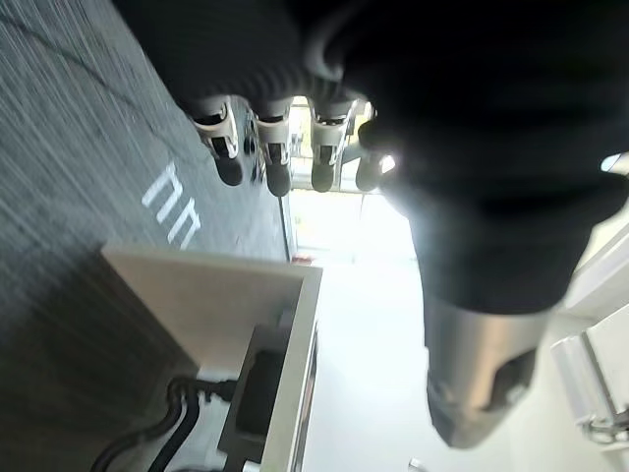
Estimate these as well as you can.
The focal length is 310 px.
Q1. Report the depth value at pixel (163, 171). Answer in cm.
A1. 126.0 centimetres.

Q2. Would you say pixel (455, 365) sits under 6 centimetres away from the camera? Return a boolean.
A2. False

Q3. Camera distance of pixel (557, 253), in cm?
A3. 5.6 centimetres.

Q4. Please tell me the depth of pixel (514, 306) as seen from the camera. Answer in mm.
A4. 63 millimetres.

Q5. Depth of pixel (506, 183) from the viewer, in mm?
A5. 50 millimetres.

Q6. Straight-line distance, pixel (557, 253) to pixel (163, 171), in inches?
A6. 56.2 inches.

